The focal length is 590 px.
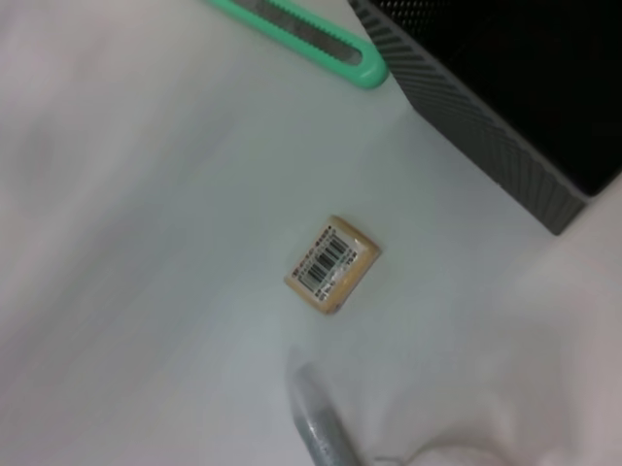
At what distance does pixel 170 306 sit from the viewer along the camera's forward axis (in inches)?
9.88

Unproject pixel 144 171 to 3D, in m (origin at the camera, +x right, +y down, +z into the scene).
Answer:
(-0.076, -0.028, 0.260)

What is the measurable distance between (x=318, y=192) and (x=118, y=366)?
0.117m

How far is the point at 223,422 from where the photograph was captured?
23.9 centimetres

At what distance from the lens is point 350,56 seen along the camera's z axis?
227 millimetres

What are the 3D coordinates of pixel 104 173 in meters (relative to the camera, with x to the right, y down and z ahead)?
(-0.096, -0.028, 0.267)

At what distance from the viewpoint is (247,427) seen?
235 millimetres

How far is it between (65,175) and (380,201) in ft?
0.491

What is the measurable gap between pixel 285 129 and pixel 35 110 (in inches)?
5.09

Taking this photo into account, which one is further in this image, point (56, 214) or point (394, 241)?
point (56, 214)

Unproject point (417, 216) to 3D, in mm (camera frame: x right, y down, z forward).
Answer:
(37, -7, 219)

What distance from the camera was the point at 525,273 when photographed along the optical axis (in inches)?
8.09

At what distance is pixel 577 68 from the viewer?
0.199 meters

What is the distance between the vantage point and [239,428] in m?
0.237

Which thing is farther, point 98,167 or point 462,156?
point 98,167

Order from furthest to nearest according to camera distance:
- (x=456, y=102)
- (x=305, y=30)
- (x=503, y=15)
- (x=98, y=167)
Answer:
(x=98, y=167), (x=305, y=30), (x=503, y=15), (x=456, y=102)

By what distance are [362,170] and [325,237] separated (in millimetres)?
31

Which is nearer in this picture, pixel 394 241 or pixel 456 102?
pixel 456 102

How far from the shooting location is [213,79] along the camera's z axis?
0.827 feet

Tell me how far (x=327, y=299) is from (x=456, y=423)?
0.063 metres

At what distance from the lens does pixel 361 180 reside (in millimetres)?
227

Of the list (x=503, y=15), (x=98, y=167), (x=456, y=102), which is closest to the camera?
(x=456, y=102)

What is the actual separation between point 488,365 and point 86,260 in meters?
0.177
